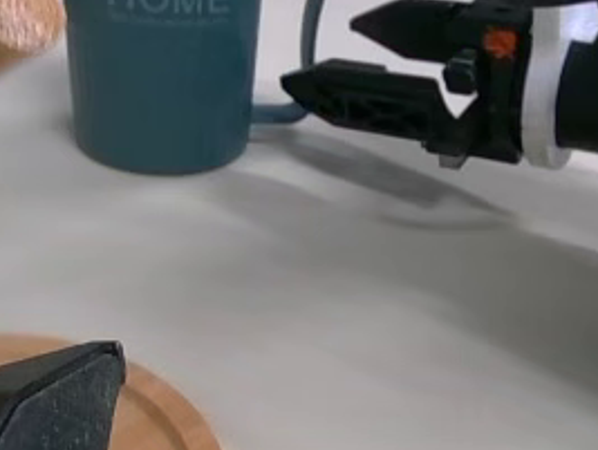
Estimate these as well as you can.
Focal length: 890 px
| the point at (124, 52) depth estimate (inches) | 13.6 |
| the mug at (162, 30) camera depth (inches) | 13.4 |
